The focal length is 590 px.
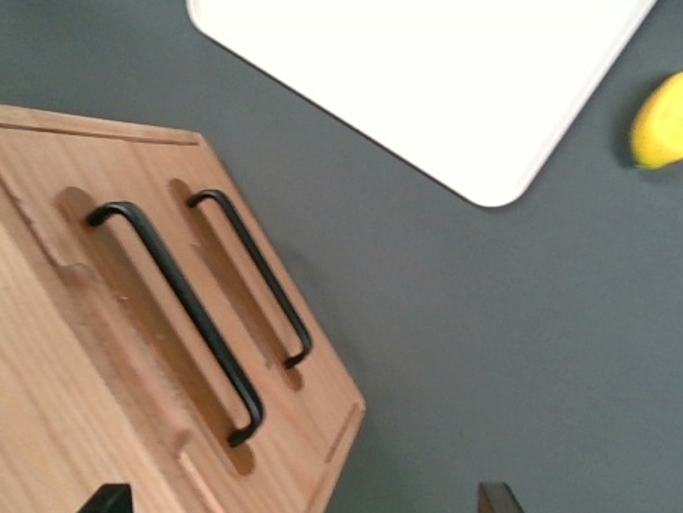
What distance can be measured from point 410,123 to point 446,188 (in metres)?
0.072

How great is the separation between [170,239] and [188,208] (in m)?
0.057

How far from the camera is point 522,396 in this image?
59.3 centimetres

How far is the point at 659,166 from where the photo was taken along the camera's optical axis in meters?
0.501

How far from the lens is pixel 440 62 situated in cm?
55.5

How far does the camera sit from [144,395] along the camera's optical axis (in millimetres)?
317

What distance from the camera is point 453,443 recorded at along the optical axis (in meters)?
0.618

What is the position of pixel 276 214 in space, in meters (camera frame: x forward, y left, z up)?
(0.617, 0.067, 0.043)

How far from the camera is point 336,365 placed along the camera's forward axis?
610 millimetres

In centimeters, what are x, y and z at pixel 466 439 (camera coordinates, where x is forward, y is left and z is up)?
(61.4, -13.4, -19.6)

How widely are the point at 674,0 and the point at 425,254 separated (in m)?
0.304

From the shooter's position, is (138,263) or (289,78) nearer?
(138,263)

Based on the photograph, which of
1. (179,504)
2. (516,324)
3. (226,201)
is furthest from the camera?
(516,324)

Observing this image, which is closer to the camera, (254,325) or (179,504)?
(179,504)

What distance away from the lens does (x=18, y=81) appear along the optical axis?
2.155 feet

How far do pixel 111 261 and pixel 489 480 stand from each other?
1.521 feet

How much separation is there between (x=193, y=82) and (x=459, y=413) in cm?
44.2

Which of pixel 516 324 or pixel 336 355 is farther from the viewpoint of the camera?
pixel 336 355

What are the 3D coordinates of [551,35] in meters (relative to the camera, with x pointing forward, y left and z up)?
(0.532, -0.187, 0.196)

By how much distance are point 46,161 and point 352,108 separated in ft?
1.006

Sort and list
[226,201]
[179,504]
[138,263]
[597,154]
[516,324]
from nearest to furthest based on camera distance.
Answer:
[179,504], [138,263], [226,201], [597,154], [516,324]

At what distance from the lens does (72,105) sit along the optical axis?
25.46 inches

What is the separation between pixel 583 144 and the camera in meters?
0.543
